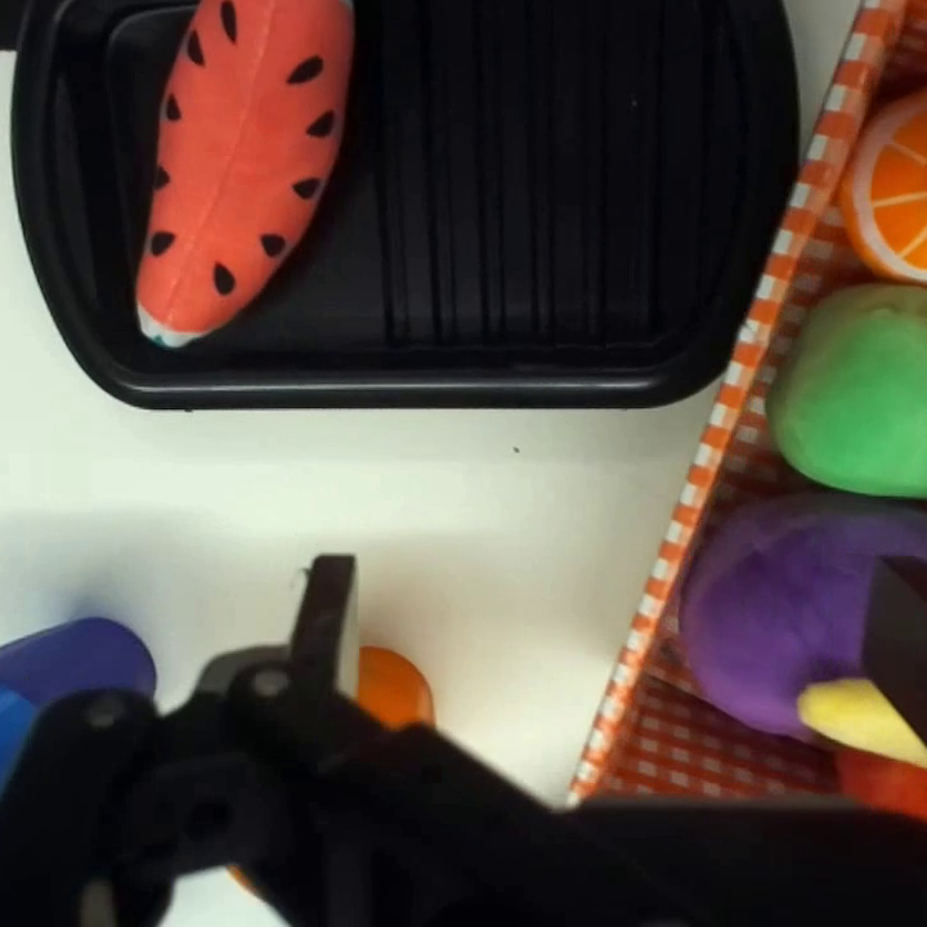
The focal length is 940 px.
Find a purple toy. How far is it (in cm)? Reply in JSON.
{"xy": [773, 616], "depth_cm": 27.4}
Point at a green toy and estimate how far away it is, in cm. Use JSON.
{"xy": [904, 413], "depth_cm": 24.8}
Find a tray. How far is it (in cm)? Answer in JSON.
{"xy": [520, 272], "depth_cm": 32.7}
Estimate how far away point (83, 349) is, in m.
0.348
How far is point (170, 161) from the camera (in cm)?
29.9
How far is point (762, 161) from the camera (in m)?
0.276
